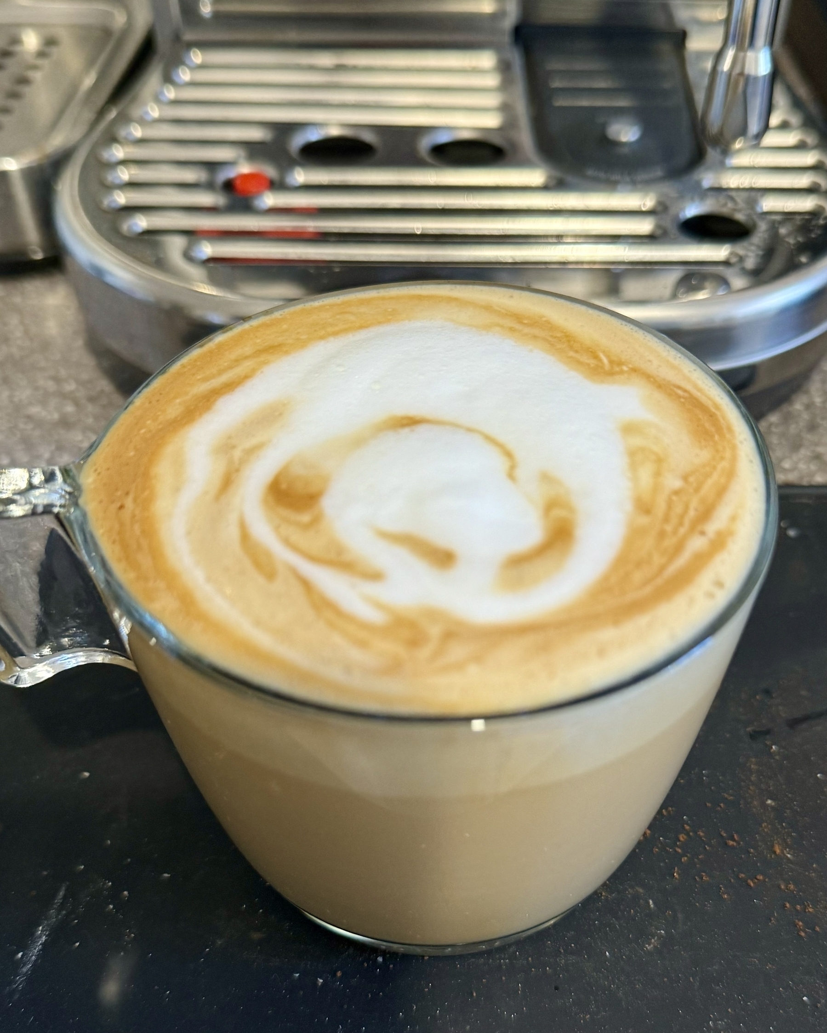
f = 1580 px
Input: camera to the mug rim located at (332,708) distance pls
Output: approximately 22.2cm
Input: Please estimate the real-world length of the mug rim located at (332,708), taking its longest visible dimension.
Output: approximately 10.4cm
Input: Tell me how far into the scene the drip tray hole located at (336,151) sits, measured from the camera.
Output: approximately 39.7cm
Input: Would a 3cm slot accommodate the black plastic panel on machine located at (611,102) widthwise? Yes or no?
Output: no
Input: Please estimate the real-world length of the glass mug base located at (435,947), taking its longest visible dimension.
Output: approximately 4.6cm
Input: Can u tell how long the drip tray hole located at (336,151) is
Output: approximately 2.0cm
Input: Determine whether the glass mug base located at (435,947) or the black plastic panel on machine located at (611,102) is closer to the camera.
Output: the glass mug base
